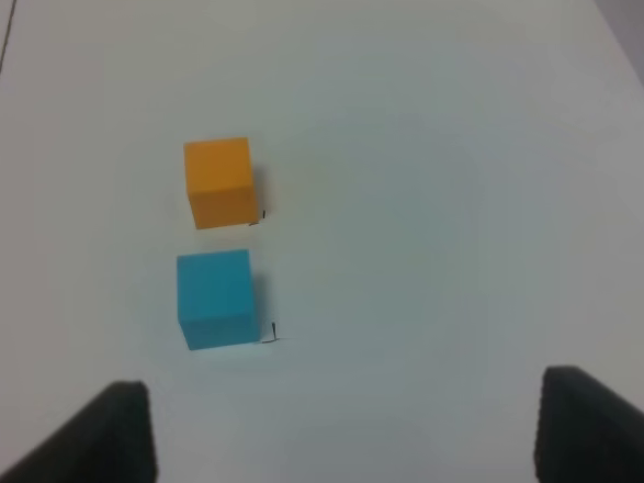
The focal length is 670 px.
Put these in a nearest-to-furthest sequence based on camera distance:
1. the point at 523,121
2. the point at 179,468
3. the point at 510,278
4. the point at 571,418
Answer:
the point at 571,418
the point at 179,468
the point at 510,278
the point at 523,121

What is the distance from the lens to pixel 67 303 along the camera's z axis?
401 mm

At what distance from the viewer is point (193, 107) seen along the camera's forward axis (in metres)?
0.49

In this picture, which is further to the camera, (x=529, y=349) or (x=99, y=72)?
(x=99, y=72)

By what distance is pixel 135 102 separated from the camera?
496 mm

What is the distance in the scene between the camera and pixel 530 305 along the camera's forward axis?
15.88 inches

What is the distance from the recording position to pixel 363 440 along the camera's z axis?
0.36 metres

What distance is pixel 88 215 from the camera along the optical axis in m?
0.44

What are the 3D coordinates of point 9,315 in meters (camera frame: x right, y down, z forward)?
(-0.184, 0.044, 0.396)

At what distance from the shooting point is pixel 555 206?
0.45 meters

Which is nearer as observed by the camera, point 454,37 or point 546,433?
point 546,433

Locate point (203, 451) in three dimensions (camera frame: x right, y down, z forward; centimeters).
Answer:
(-6.2, 11.0, 35.2)

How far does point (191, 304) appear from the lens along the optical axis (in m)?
0.36

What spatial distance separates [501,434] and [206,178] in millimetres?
221

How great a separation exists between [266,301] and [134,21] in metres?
0.28

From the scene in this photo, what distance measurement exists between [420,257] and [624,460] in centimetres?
33.2

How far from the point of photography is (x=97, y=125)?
1.583 ft

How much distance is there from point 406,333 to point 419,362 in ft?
0.06

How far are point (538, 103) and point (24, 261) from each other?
372 mm

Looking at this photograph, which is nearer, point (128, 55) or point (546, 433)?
point (546, 433)

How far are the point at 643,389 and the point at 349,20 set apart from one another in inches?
13.88

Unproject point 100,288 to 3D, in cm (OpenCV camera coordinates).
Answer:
(-13.5, 2.8, 40.8)

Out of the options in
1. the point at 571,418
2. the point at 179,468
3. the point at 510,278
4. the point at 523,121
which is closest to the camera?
the point at 571,418
